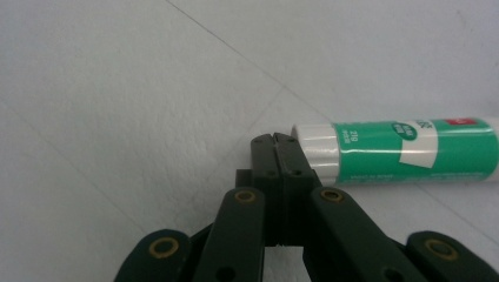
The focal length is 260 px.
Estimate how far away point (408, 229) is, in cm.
11.1
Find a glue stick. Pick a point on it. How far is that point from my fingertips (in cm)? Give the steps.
Where the fingertips would meet: pixel (269, 155), depth ≈ 11.2 cm
Glue stick: pixel (420, 149), depth ≈ 10.1 cm
Ahead = object depth − fingertip depth = 10.1 − 11.2 = -1.1 cm
Right of the fingertips ≈ 5.9 cm
Down from the fingertips ≈ -0.3 cm
Distance = √(ahead² + right² + down²) = √((-1.1)² + 5.9² + (-0.3)²) = 6.0 cm
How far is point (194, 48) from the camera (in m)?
0.13
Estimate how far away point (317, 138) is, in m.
0.10
